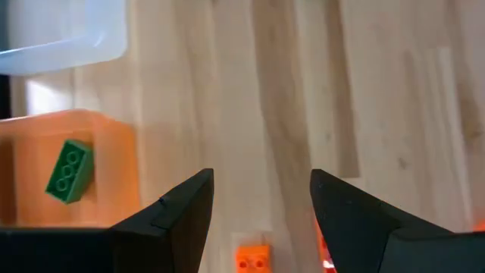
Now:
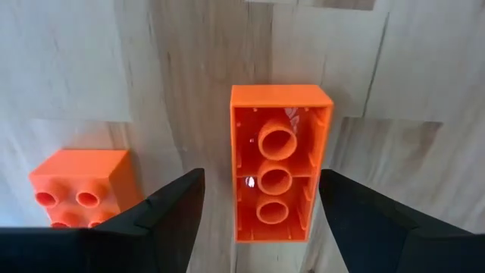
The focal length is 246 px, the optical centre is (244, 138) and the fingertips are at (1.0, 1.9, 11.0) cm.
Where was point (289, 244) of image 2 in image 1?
out of view
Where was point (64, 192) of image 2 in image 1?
[248, 262]
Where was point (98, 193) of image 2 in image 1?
[262, 262]
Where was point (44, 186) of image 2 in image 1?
[241, 259]
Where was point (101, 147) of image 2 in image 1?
[256, 245]
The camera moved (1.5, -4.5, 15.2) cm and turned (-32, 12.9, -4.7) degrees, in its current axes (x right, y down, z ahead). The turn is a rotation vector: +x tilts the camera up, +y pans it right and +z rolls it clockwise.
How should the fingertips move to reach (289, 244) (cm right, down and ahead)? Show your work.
Same point in image 1: out of view, so can't triangulate
Depth ≈ 14.1 cm
Right of the camera = (x − centre x) × depth / focal length = (289 − 244) × 14.1 / 246 = 2.6 cm
Down from the camera = (y − centre y) × depth / focal length = (244 − 138) × 14.1 / 246 = 6.1 cm
Offset = (right, down, depth) − fingertips = (2.6, 6.1, 14.1) − (1.0, 1.9, 11.0) = (1.6, 4.2, 3.1) cm
Between the fingers? no
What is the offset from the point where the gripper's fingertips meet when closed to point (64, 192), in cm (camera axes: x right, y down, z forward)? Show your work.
Same point in image 1: (248, 262)
Lens distortion: small
Corrected for the turn = (248, 262) rotated by (32, -12.9, 4.7) degrees = (189, 114)
Shift in x = 189 − 64 = 125 px
Pixels from centre = 189 − 244 = -55 px
Depth = (focal length × move right − pixels from centre × move ahead) / shift = (246 × 1.5 − (-55) × 15.2) / 125 = (369 − (-836)) / 125 = 1205 / 125 = 9.6 cm
Right of the camera = (x − centre x) × depth / focal length = (64 − 244) × 9.6 / 246 = -7.0 cm
Down from the camera = (y − centre y) × depth / focal length = (192 − 138) × 9.6 / 246 = 2.1 cm
Offset = (right, down, depth) − fingertips = (-7.0, 2.1, 9.6) − (1.0, 1.9, 11.0) = (-8.0, 0.2, -1.4) cm
Between the fingers? no
